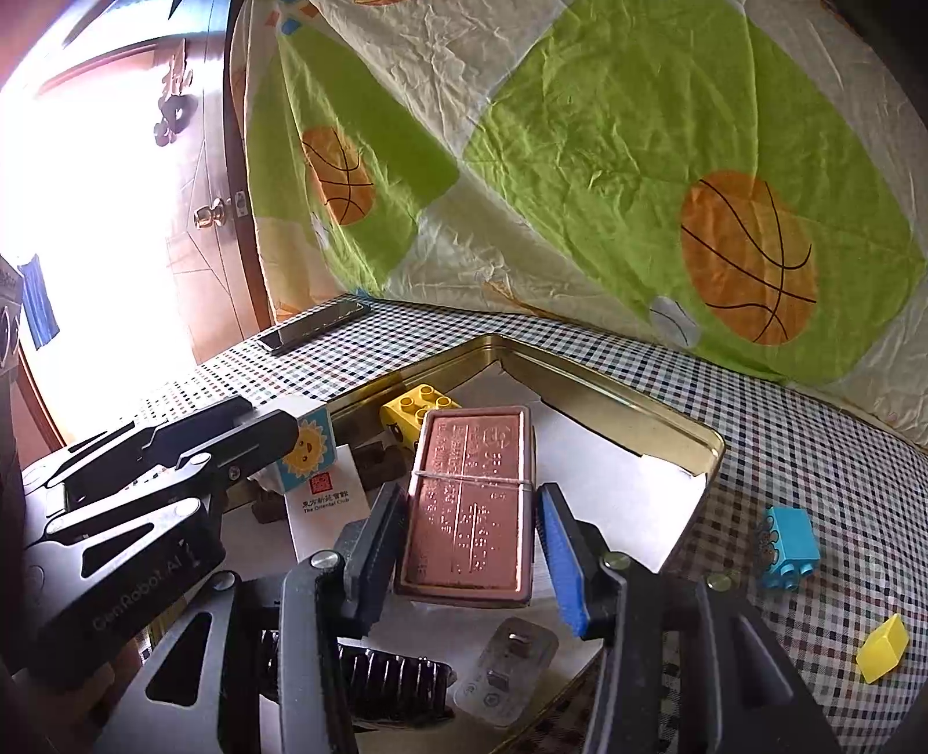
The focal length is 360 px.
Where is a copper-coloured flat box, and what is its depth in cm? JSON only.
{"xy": [470, 504], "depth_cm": 11.2}
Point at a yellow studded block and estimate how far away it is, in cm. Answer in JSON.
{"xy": [414, 409], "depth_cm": 21.4}
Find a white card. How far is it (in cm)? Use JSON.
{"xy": [327, 510], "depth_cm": 15.4}
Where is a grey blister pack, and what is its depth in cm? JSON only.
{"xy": [507, 673], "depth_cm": 8.6}
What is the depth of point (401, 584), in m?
0.10
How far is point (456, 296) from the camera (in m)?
0.45
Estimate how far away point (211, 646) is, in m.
0.04
